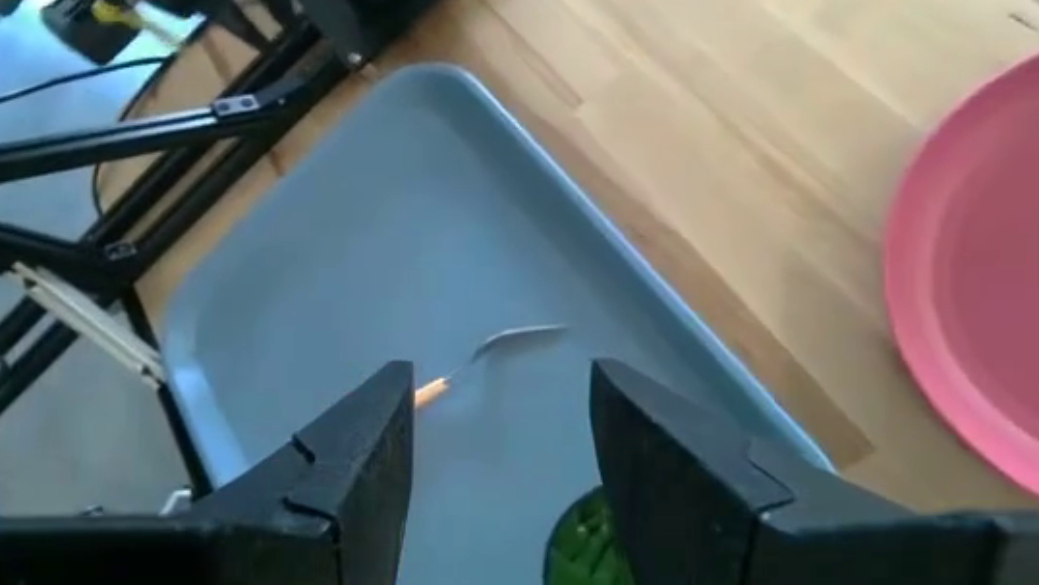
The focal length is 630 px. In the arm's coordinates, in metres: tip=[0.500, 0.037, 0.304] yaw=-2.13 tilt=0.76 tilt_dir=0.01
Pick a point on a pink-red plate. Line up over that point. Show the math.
Pink-red plate: at (972, 219)
Going straight down, the gripper lands at: (702, 425)
Gap right in the image: about 0.146 m
Gap up in the image: about 0.106 m
Image right, in the arm's axes = (cos(yaw), sin(yaw)) = (cos(-2.13), sin(-2.13)) = (-0.531, -0.848)
Image up, in the arm's axes = (-sin(yaw), cos(yaw)) = (0.848, -0.531)
Move = gap right * image right + gap up * image up = 0.146 * (-0.531, -0.848) + 0.106 * (0.848, -0.531) = (0.012, -0.180) m
New position = tip + move = (0.500, 0.037) + (0.012, -0.180) = (0.512, -0.143) m
Length of the move = sqrt(0.012^2 + (-0.180)^2) = 0.180 m
Already lined up (within 0.02 m)? 0.180 >= 0.02, so no
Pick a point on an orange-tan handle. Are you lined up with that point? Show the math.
Orange-tan handle: at (431, 394)
Going straight down, the gripper lands at: (702, 425)
Gap right in the image: about -0.177 m
Gap up in the image: about 0.023 m
Image right, in the arm's axes = (cos(yaw), sin(yaw)) = (cos(-2.13), sin(-2.13)) = (-0.531, -0.848)
Image up, in the arm's axes = (-sin(yaw), cos(yaw)) = (0.848, -0.531)
Move = gap right * image right + gap up * image up = -0.177 * (-0.531, -0.848) + 0.023 * (0.848, -0.531) = (0.113, 0.138) m
New position = tip + move = (0.500, 0.037) + (0.113, 0.138) = (0.613, 0.175) m
Length of the move = sqrt(0.113^2 + 0.138^2) = 0.178 m
Lined up (within 0.02 m)? 0.178 >= 0.02, so no
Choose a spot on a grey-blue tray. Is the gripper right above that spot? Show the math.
Grey-blue tray: at (427, 240)
Going straight down, the gripper lands at: (702, 425)
Gap right in the image: about -0.181 m
Gap up in the image: about 0.138 m
Image right, in the arm's axes = (cos(yaw), sin(yaw)) = (cos(-2.13), sin(-2.13)) = (-0.531, -0.848)
Image up, in the arm's axes = (-sin(yaw), cos(yaw)) = (0.848, -0.531)
Move = gap right * image right + gap up * image up = -0.181 * (-0.531, -0.848) + 0.138 * (0.848, -0.531) = (0.213, 0.080) m
New position = tip + move = (0.500, 0.037) + (0.213, 0.080) = (0.713, 0.117) m
Length of the move = sqrt(0.213^2 + 0.080^2) = 0.228 m
Lined up (within 0.02 m)? 0.228 >= 0.02, so no
